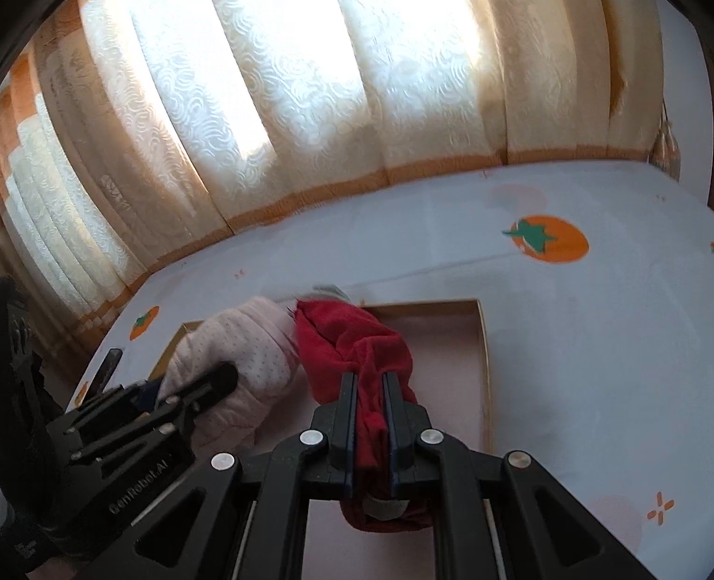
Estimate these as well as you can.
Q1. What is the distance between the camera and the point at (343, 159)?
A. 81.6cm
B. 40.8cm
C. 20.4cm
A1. B

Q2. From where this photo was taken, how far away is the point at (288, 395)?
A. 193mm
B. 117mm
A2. A

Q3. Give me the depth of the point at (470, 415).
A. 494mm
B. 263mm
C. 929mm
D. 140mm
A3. D

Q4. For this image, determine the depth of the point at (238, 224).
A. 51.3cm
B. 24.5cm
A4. A

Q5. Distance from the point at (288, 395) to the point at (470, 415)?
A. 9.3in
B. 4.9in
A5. B

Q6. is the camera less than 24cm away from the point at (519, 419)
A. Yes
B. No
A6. A

